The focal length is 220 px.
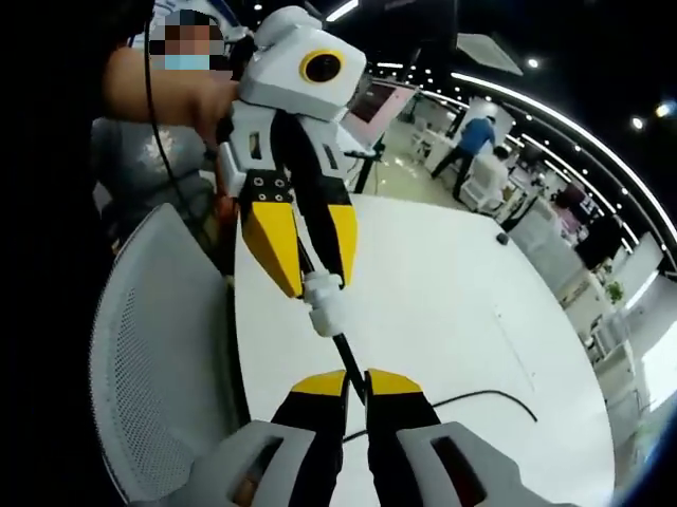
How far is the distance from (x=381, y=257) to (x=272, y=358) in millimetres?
330

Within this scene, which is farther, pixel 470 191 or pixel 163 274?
pixel 470 191

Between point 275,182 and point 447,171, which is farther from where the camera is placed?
point 447,171

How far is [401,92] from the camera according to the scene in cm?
49.0

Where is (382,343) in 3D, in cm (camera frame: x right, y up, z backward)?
(5.8, -13.8, -35.7)

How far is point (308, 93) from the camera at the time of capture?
12.7 cm

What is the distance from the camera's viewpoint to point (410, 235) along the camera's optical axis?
0.624 metres

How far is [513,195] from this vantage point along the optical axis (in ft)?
8.772

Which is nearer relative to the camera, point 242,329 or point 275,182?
point 275,182

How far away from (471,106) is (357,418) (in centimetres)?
629.4

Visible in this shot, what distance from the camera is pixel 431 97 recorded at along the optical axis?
4.438 m

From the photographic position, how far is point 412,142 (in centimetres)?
412.3

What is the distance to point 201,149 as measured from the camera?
0.506 m

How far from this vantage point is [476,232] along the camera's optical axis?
0.818 m

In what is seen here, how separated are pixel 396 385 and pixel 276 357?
25.3 centimetres

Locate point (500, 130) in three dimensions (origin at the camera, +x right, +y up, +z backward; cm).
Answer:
(377.9, 327.0, -385.4)

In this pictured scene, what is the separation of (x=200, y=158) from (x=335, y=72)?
0.623 meters

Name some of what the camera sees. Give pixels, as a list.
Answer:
- cable (352, 372)
- grey mesh chair (148, 348)
